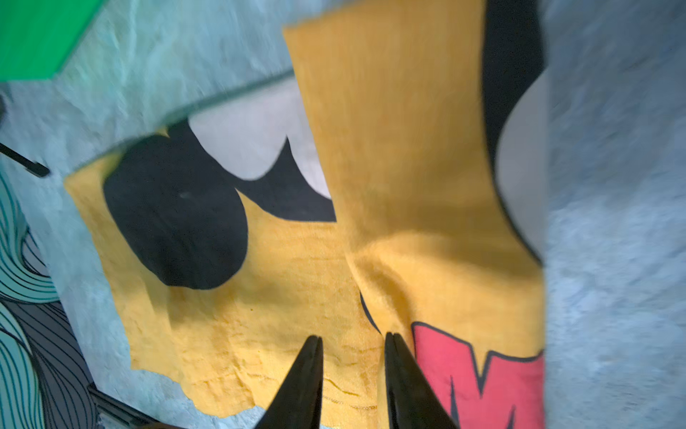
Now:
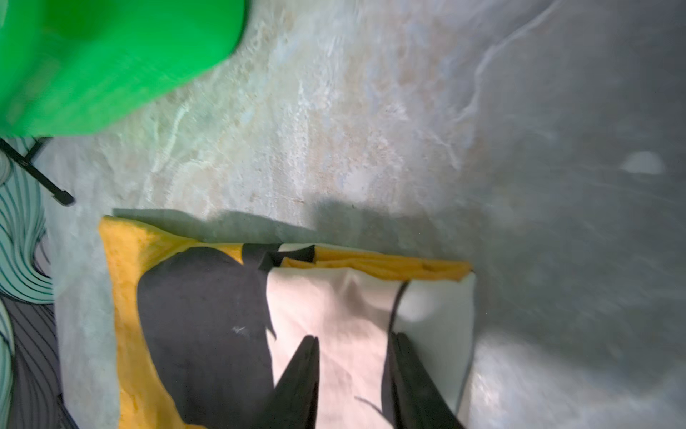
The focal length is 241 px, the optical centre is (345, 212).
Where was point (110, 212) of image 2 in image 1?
[89, 158]
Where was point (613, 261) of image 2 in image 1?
out of view
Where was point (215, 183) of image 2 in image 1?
[184, 54]
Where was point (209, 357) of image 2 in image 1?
[217, 201]
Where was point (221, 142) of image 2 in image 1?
[180, 7]
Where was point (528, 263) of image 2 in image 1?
out of view
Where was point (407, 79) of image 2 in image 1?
out of view
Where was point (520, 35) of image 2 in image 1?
out of view
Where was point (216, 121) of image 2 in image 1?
out of view
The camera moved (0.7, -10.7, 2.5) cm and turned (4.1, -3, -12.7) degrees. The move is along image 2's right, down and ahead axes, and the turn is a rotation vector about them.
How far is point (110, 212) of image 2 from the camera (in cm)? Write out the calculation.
In image 1: (89, 158)
Lens distortion: small
Without the rotation = (89, 158) rotated by (-4.1, 3, 12.7) degrees = (134, 128)
Shift in y = 128 − 212 = -84 px
Pixels from centre = 128 − 212 = -84 px
Depth = (focal length × move down − pixels from centre × move ahead) / shift = (241 × (-10.7) − (-84) × 2.5) / (-84) = (-2578.7 − (-210)) / (-84) = -2368.7 / (-84) = 28.2 cm
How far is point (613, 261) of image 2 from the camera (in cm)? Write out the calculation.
In image 1: out of view, so can't triangulate
Estimated depth ≈ 7.8 cm
